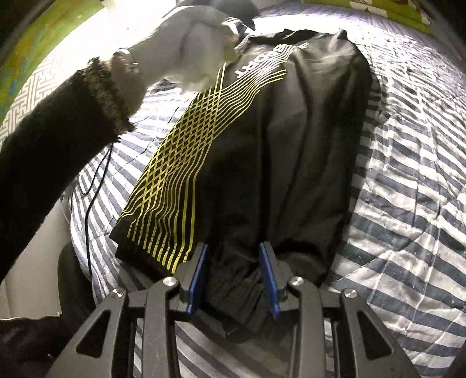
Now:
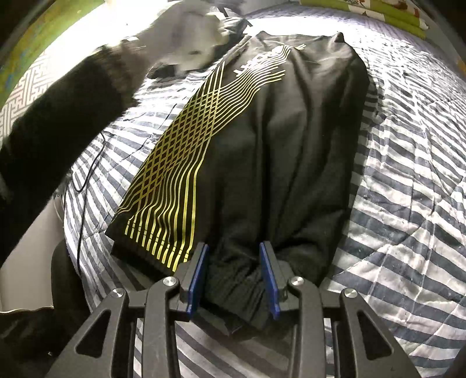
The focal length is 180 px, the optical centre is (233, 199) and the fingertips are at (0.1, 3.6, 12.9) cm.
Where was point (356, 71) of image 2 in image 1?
[358, 69]
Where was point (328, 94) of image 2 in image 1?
[329, 93]
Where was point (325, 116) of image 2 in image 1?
[326, 116]
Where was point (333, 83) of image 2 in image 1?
[335, 81]
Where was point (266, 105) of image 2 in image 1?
[266, 106]
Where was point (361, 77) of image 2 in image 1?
[363, 75]
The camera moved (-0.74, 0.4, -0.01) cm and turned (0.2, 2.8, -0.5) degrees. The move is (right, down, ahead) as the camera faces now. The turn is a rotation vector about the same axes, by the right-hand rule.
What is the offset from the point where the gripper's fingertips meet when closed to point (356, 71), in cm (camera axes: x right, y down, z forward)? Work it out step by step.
Match in image 1: (358, 69)
Lens distortion: large, but it has little effect on this depth
With the camera's turn undone = (358, 69) rotated by (-0.2, -2.8, 0.5) degrees = (346, 75)
Disparity in x = 346 − 356 = -10 px
Pixels from centre = 346 − 233 = 113 px
Depth = (focal length × move right − pixels from centre × move ahead) ÷ disparity = (180 × (-0.74) − 113 × (-0.01)) ÷ (-10) = (-133.2 − (-1.13)) ÷ (-10) = -132.07 ÷ (-10) = 13.2 cm
Right of the camera ≈ 14.4 cm
Down from the camera ≈ -15.0 cm
From the fingertips = (right, down, depth) − fingertips = (14.4, -15.0, 13.2) − (0.1, 3.6, 12.9) = (14.3, -18.6, 0.3) cm
Between the fingers? no
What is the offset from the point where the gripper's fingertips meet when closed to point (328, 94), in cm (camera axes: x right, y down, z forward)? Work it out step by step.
Match in image 1: (329, 93)
Lens distortion: too large to triangulate
Depth by eye ≈ 12.7 cm
Right of the camera ≈ 8.7 cm
Down from the camera ≈ -9.6 cm
From the fingertips = (right, down, depth) − fingertips = (8.7, -9.6, 12.7) − (0.1, 3.6, 12.9) = (8.6, -13.2, -0.2) cm
Between the fingers? no
